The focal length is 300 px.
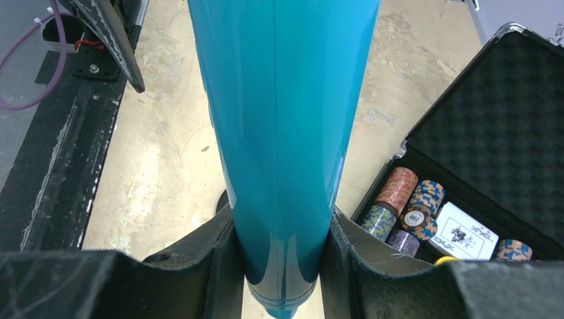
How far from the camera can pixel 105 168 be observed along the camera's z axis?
0.43m

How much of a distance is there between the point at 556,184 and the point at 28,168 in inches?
28.15

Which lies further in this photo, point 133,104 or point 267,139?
point 133,104

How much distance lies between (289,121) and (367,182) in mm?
436

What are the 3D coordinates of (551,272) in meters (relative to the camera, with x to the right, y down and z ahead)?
(0.034, 0.014, 0.037)

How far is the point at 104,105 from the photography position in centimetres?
47.2

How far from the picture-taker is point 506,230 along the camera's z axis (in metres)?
0.43

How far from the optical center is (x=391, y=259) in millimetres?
87

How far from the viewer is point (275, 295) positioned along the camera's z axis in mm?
120

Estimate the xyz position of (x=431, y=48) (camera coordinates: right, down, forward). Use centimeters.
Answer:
(31.5, -23.3, 63.0)

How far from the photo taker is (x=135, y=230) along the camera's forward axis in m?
0.40

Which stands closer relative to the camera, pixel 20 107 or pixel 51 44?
pixel 20 107

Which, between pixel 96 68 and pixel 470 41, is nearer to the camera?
pixel 96 68

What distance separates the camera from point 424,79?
58.9 cm

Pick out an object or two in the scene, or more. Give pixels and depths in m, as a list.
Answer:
- microphone [284, 119]: 0.065 m

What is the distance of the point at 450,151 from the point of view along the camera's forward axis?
0.44m

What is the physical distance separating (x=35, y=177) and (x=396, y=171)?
0.51 m

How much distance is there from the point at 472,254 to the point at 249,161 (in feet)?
1.52
